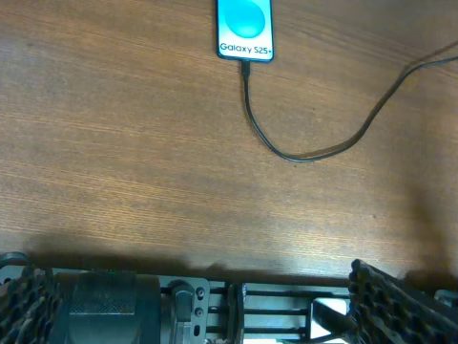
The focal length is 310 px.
Reaching the phone means the fingers travel fifty millimetres to the right, sixty-five millimetres up and three hundred sixty-six millimetres forward.
